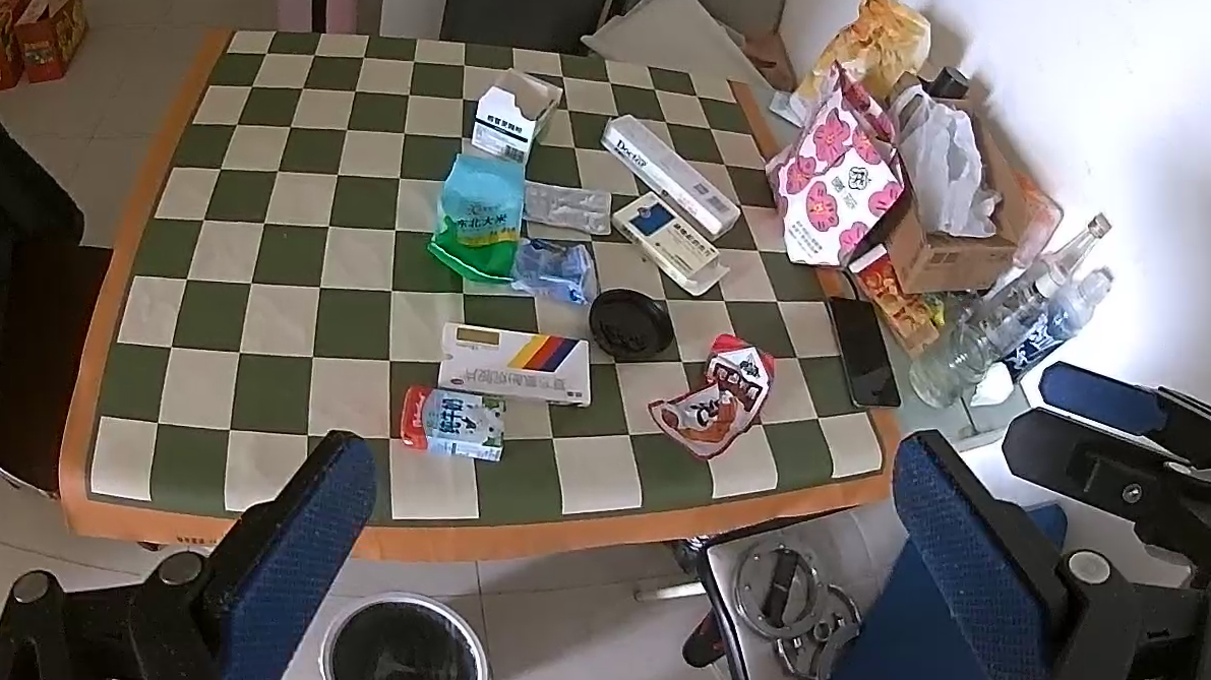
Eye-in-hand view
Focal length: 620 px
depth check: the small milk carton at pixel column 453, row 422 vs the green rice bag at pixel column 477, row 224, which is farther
The green rice bag.

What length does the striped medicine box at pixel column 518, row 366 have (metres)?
0.142 metres.

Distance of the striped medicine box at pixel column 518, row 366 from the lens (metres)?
0.577 metres.

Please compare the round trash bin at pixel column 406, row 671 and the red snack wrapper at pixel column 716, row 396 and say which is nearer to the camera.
The red snack wrapper.

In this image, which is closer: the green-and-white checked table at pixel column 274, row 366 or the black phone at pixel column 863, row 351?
The green-and-white checked table.

